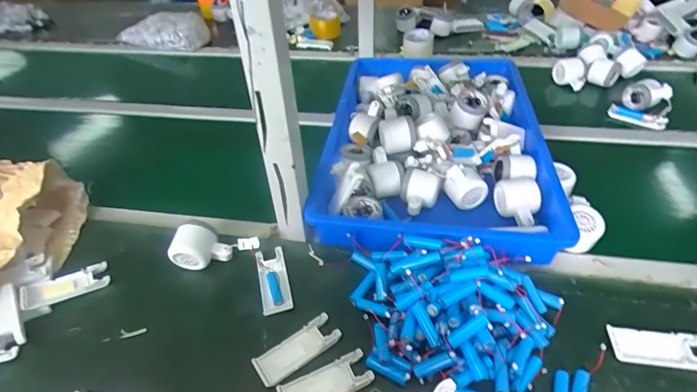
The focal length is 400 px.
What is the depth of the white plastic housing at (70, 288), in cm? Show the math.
Edge pixels: (19, 304), (110, 276)
Real size ≈ 13.4 cm
Apparent size = √((110 − 19)² + (304 − 276)²) = 95 px
Depth = focal length × real size ÷ apparent size = 400 × 13.4 ÷ 95 = 56.4 cm
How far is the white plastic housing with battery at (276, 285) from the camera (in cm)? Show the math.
Edge pixels: (260, 251), (272, 314)
Real size ≈ 8.9 cm
Apparent size = √((272 − 260)² + (314 − 251)²) = 64 px
Depth = focal length × real size ÷ apparent size = 400 × 8.9 ÷ 64 = 55.6 cm
